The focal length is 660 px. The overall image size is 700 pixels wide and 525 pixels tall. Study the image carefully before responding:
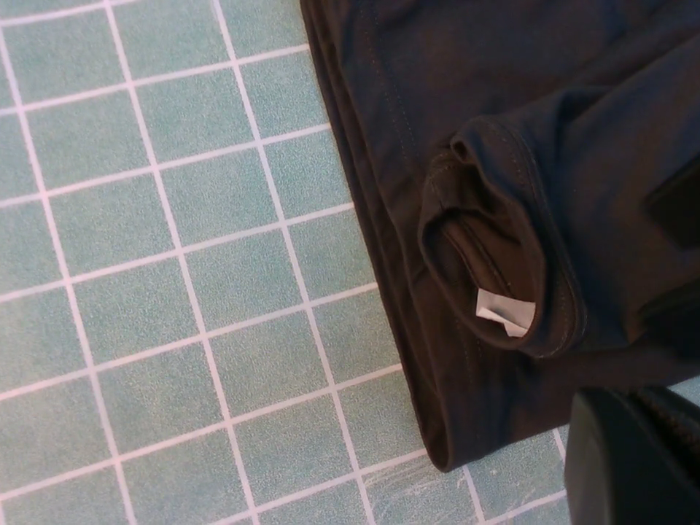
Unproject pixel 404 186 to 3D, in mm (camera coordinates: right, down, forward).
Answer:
(26, -36, 310)

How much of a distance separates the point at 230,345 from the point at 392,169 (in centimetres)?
11.0

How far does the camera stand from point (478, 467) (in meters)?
0.304

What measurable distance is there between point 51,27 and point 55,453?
0.615 feet

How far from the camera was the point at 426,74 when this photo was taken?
12.58 inches

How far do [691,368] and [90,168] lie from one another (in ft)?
0.980

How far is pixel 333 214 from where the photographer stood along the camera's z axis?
31.0 centimetres

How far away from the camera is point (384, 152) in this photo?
0.311 meters

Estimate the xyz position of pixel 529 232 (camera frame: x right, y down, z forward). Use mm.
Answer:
(74, -12, 270)

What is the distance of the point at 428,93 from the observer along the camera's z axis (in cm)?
31.9

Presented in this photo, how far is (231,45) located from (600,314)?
0.687ft

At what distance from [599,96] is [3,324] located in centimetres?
28.2

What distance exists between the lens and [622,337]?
0.963 feet

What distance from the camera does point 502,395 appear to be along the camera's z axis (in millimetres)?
303

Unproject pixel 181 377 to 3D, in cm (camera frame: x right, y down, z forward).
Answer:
(-7.4, 5.0, 29.2)

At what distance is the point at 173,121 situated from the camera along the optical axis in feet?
1.002

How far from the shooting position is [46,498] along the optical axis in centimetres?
27.8

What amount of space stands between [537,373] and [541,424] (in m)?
0.023
